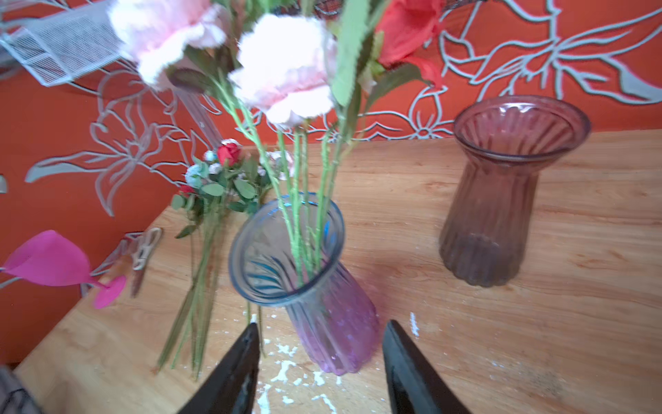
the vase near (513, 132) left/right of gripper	Right.
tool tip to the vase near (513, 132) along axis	19 centimetres.
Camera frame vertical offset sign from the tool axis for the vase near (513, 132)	Up.
